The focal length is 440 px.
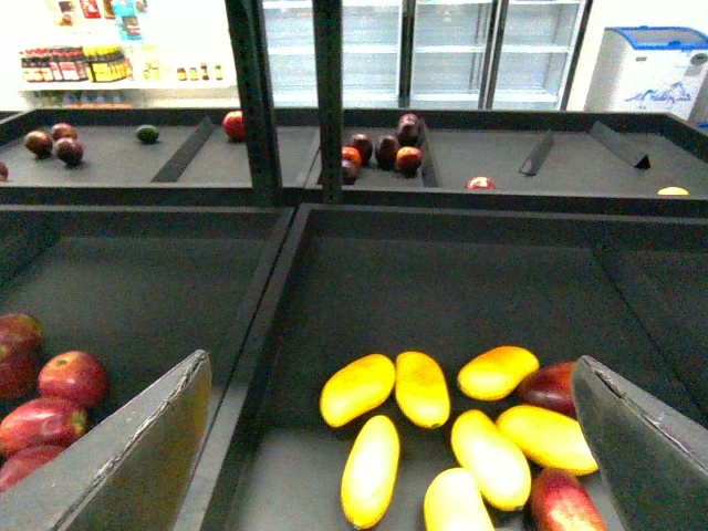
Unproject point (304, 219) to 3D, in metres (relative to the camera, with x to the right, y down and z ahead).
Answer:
(-0.101, -0.104, 0.895)

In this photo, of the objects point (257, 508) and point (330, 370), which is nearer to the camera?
point (257, 508)

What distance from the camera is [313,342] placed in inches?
27.05

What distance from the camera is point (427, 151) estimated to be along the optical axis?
49.93 inches

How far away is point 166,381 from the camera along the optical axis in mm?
87

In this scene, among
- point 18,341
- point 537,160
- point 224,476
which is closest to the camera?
point 224,476

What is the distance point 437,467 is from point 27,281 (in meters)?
0.81

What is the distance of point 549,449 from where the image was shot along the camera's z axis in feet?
1.60

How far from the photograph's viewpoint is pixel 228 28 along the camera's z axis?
783mm

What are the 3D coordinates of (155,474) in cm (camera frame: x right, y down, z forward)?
(-3.5, 3.6, 7.7)

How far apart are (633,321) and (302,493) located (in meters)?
0.60

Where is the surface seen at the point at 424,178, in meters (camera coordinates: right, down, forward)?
(0.189, -0.250, 1.193)

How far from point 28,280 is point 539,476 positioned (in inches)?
36.28

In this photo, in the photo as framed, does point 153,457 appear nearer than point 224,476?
Yes

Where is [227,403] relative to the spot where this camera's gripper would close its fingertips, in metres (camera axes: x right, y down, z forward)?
(-0.157, 0.132, 0.413)

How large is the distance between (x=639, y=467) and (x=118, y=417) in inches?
3.67

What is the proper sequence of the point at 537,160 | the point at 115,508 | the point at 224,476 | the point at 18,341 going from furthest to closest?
1. the point at 537,160
2. the point at 18,341
3. the point at 224,476
4. the point at 115,508

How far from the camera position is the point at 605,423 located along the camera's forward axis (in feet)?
0.29

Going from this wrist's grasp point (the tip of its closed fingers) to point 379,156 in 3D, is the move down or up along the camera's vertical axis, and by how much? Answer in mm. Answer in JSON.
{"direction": "up", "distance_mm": 357}

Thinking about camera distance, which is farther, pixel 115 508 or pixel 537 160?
pixel 537 160

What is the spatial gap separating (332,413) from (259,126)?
23.80 inches

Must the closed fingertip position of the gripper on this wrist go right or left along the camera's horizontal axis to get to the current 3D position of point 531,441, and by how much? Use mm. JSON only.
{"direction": "right", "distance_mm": 193}

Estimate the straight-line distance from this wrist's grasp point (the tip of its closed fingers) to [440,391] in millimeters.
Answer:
485

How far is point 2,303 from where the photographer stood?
0.77m

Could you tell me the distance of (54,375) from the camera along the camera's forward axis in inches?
21.36

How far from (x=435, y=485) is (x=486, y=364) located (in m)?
0.18

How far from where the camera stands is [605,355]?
2.165 ft
